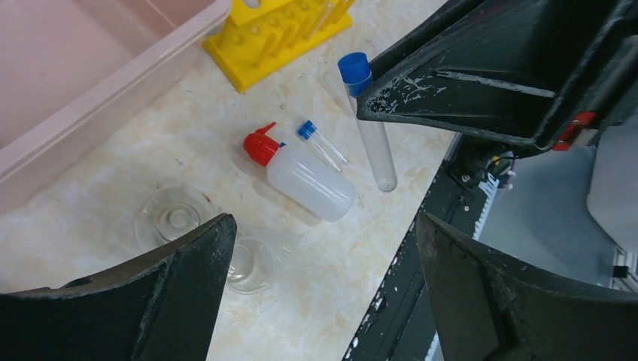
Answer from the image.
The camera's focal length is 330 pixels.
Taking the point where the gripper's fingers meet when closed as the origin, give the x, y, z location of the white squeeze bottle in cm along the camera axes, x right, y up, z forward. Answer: (-2.6, 2.3, 23.9)
